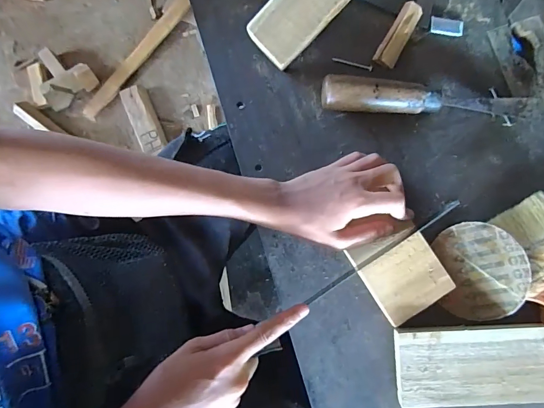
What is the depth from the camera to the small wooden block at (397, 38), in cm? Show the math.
Opposite edges: (417, 3), (380, 65)
Actual size across the view ≈ 7.6 cm
Apparent size = √((417 − 380)² + (65 − 3)²) = 72 px
Focal length ≈ 370 px
Depth = focal length × actual size / apparent size = 370 × 7.6 / 72 = 39.1 cm
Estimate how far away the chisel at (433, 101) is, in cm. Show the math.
Opposite edges: (321, 89), (534, 103)
Actual size across the view ≈ 21.3 cm
Apparent size = √((534 − 321)² + (103 − 89)²) = 213 px
Depth = focal length × actual size / apparent size = 370 × 21.3 / 213 = 37.0 cm
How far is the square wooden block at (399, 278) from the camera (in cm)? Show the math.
Opposite edges: (377, 240), (423, 311)
Actual size across the view ≈ 8.0 cm
Apparent size = √((423 − 377)² + (311 − 240)²) = 85 px
Depth = focal length × actual size / apparent size = 370 × 8.0 / 85 = 34.8 cm
